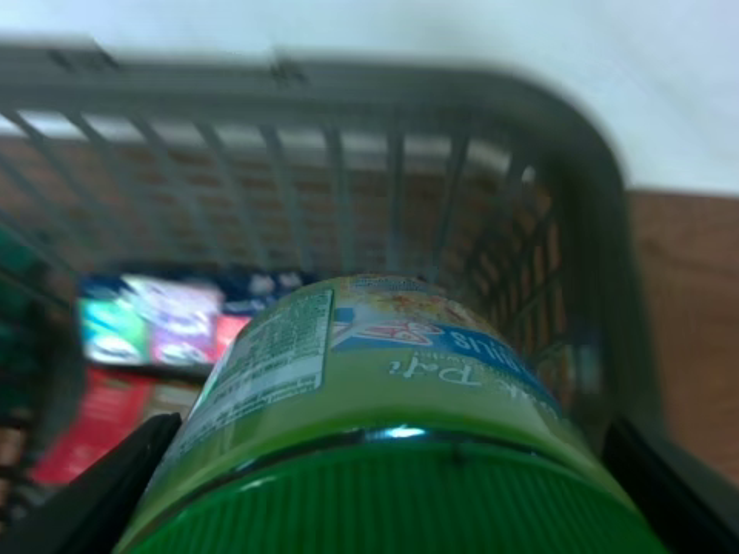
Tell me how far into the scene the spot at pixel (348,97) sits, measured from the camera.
25.8 cm from the camera.
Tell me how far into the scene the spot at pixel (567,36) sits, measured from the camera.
38.2 cm from the camera.
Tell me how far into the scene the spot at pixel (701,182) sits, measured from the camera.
53.1 cm from the camera.
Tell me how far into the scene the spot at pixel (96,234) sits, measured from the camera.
40.7 cm from the camera.
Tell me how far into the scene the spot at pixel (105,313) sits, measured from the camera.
39.7 cm from the camera.
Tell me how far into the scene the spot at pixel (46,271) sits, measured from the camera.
40.9 cm from the camera.
